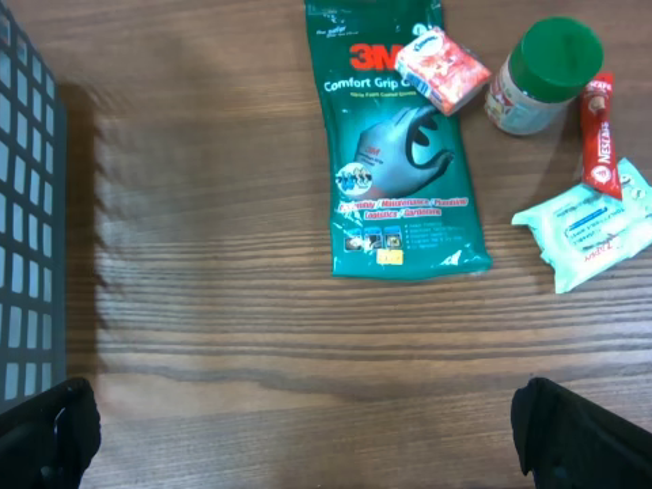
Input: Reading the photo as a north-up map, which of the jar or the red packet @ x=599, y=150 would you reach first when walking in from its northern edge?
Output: the jar
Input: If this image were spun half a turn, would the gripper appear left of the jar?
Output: no
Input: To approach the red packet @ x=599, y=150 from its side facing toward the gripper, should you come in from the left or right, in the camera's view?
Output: left
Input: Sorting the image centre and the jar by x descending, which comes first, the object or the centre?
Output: the object
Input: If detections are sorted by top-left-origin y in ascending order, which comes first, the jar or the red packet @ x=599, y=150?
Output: the jar
